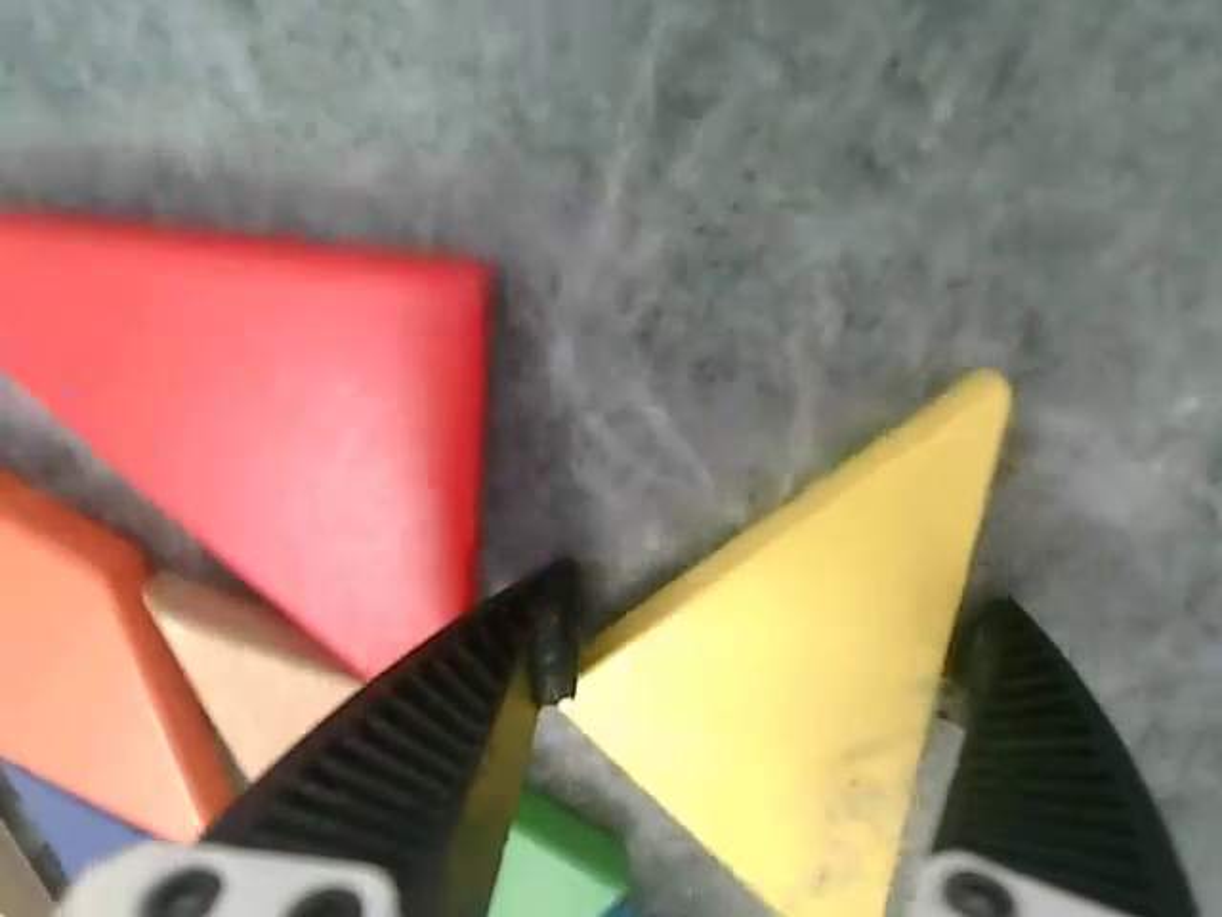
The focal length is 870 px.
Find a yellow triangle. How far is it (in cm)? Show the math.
Location: (841, 575)
Endpoints: (664, 588), (944, 658)
Span in the image = √((944 - 664)² + (658 - 588)²) = 289 px
Physical span ≈ 3.6 cm
Distance from the camera = focal length · physical span / span in the image = 870 · 3.6 / 289 = 10.8 cm
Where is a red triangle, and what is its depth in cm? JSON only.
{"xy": [289, 423], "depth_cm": 9.7}
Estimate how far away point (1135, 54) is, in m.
0.08
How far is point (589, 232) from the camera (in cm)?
9.4
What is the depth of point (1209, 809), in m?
0.12
